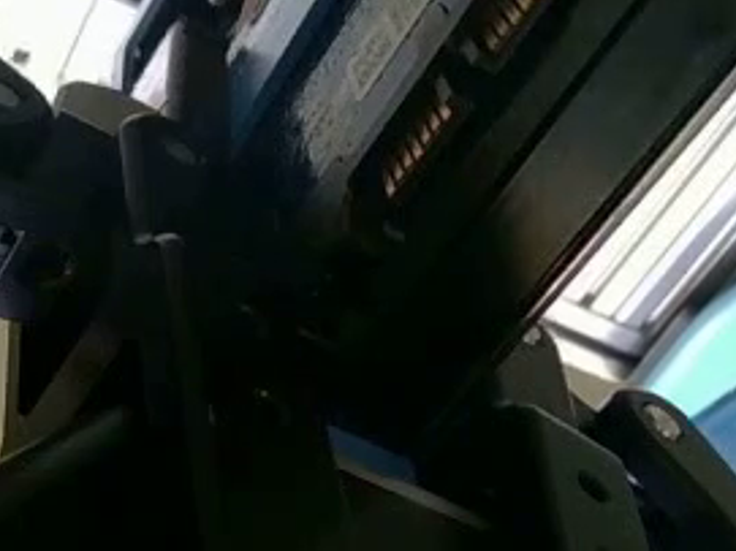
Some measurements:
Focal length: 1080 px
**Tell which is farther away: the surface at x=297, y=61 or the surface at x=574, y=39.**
The surface at x=297, y=61

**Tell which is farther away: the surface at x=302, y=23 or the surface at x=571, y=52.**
The surface at x=302, y=23

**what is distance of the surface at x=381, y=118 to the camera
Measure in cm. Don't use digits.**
Eleven centimetres

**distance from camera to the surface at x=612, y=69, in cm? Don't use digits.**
Ten centimetres

